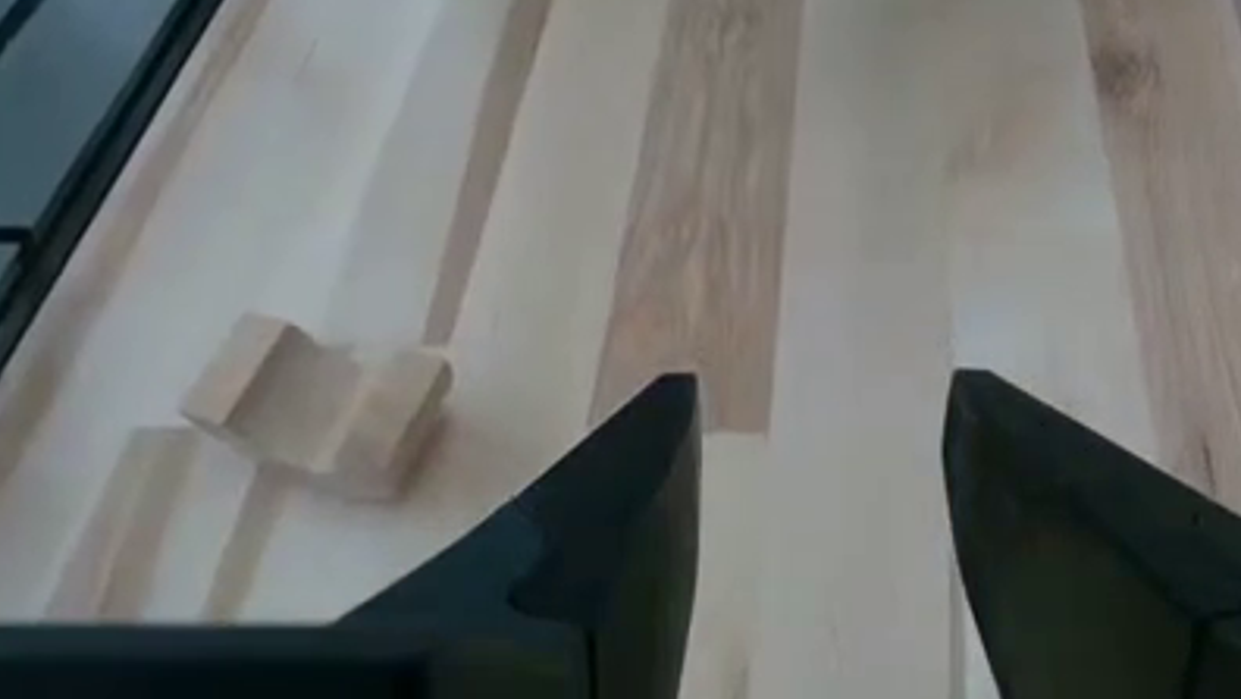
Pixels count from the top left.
### width of the light wood T-shaped block @ <327, 415> more than 0.75 inches? (yes/no)
Yes.

### Which direction must the light wood T-shaped block @ <327, 415> be moved, horizontally, to be centred in the photograph?
Right.

